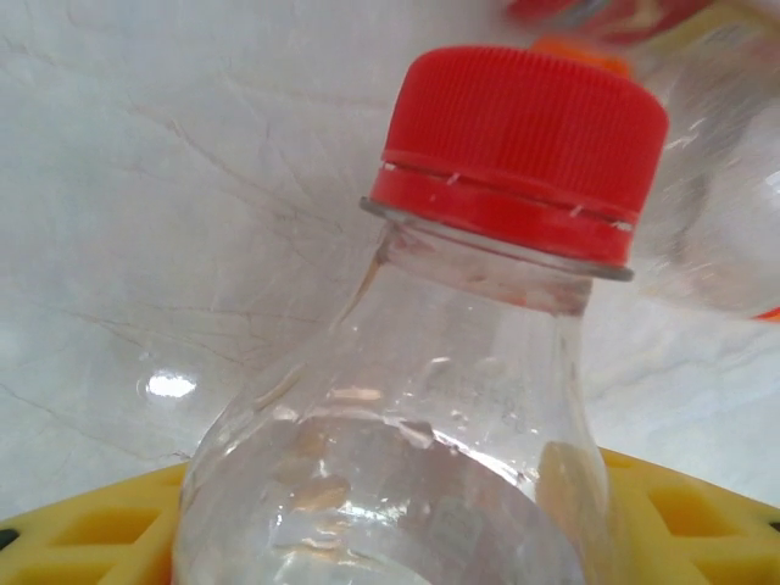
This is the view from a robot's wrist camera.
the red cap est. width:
0.9 inches
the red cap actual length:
1.4 inches
